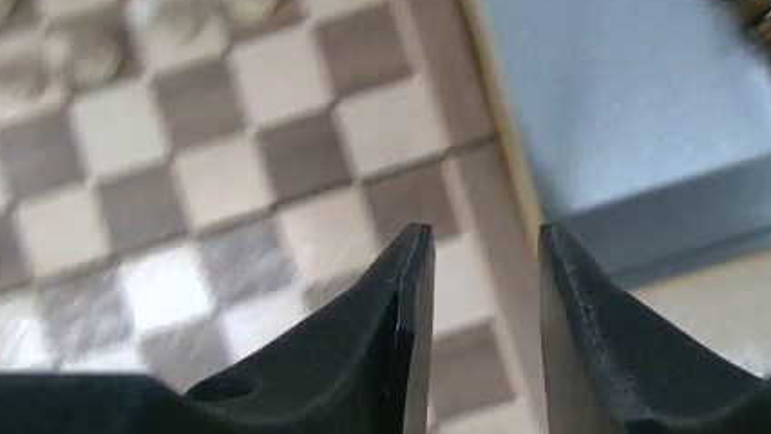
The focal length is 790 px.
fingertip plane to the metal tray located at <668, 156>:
10.1 centimeters
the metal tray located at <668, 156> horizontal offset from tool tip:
right by 6.6 centimeters
